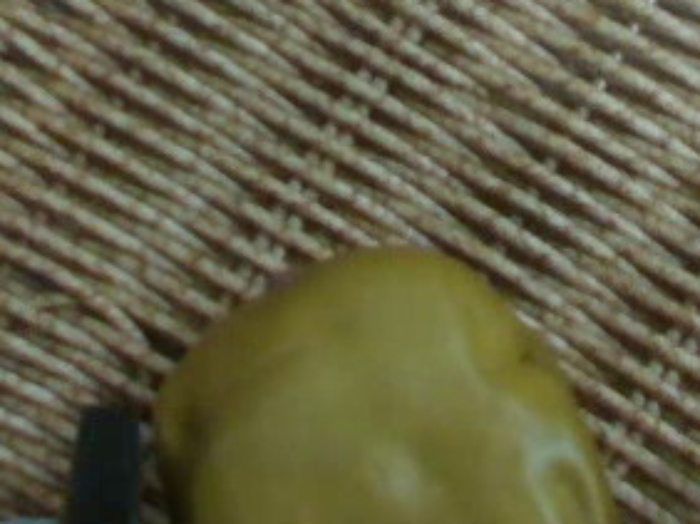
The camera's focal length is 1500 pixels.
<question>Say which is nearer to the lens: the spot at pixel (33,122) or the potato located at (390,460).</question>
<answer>potato located at (390,460)</answer>
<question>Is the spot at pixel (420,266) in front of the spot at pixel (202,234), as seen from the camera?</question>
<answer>Yes.</answer>
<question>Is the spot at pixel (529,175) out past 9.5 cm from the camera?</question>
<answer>Yes.</answer>
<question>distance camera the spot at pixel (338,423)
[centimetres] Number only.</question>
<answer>18.3</answer>
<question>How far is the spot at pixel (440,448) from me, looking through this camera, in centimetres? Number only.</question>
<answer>18.1</answer>
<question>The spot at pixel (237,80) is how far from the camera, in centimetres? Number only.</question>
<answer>23.7</answer>
